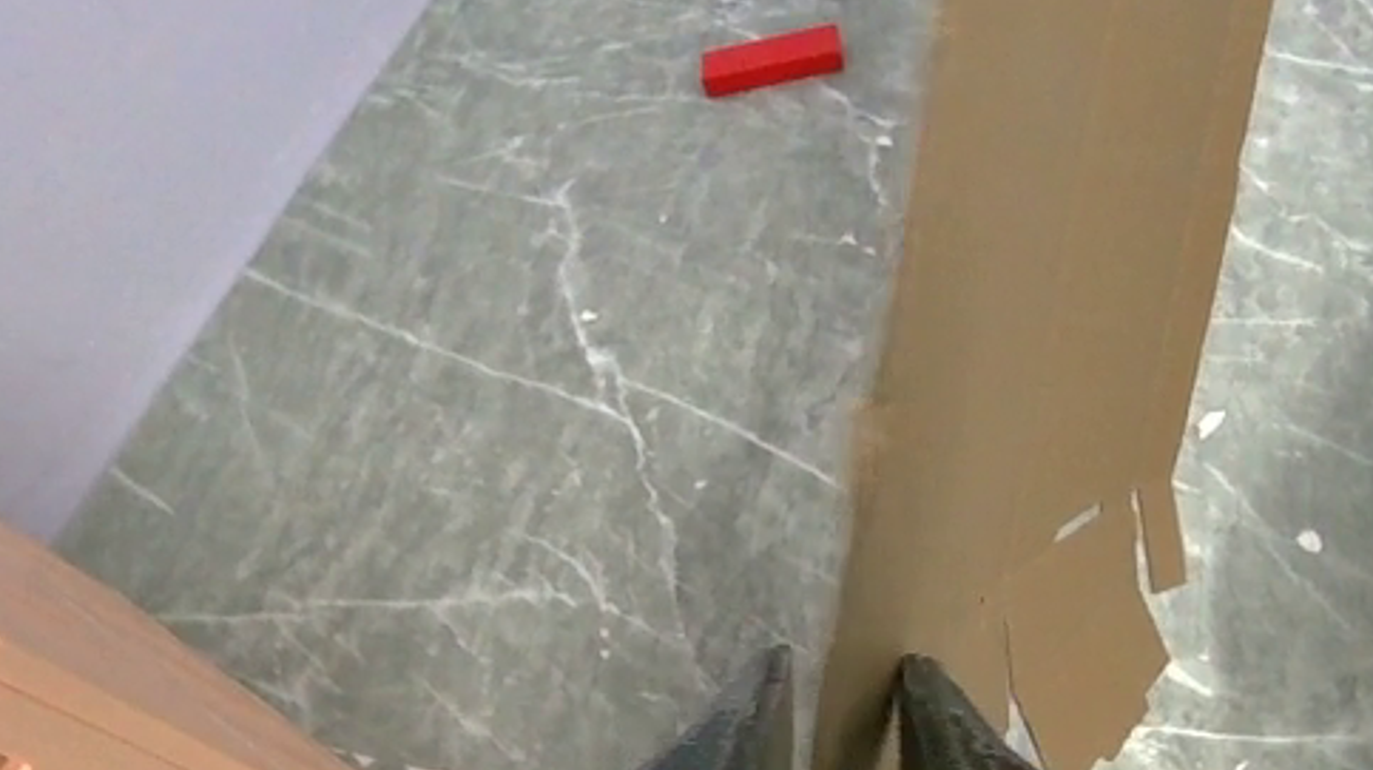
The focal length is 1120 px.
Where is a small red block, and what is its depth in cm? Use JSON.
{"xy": [805, 52], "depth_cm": 66.9}
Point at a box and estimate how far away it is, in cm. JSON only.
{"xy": [98, 740], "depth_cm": 22.9}
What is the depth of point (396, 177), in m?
0.709
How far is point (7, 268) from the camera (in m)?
0.577
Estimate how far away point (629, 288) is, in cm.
61.2
